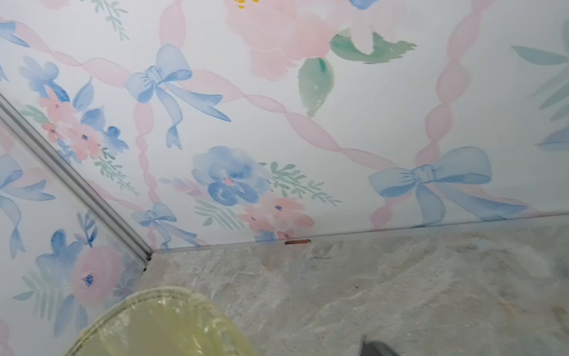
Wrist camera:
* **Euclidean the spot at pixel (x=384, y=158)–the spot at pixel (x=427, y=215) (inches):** 4
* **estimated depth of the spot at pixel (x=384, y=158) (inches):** 24
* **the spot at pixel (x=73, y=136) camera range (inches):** 29
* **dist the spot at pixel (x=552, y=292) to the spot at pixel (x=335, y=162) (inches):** 11
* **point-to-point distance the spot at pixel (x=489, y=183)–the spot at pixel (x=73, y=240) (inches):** 32
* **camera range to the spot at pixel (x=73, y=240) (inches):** 33
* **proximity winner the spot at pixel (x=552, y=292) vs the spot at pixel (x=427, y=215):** spot at pixel (x=552, y=292)
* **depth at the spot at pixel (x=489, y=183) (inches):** 23
